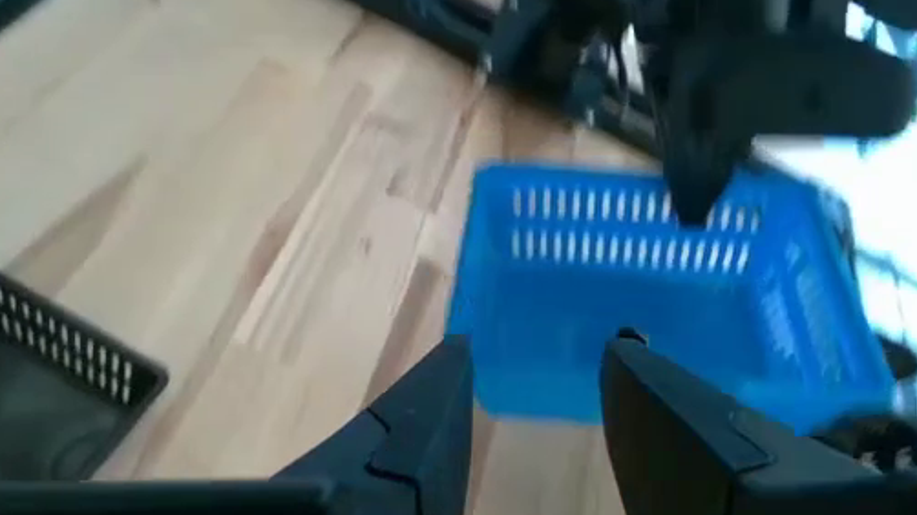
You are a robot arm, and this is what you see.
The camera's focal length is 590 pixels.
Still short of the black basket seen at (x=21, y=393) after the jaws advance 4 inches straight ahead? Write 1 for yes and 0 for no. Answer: 1
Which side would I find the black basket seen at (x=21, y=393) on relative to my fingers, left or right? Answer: left
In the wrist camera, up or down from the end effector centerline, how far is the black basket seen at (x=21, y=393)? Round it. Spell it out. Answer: five inches down
